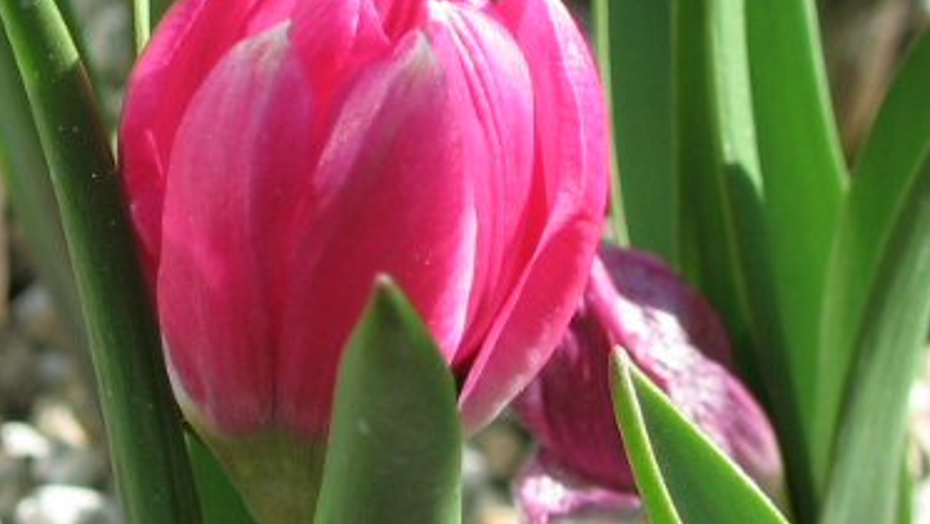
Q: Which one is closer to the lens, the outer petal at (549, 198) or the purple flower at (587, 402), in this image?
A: outer petal
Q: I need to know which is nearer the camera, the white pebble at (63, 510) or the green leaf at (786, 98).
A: green leaf
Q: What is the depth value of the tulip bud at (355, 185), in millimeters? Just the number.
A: 332
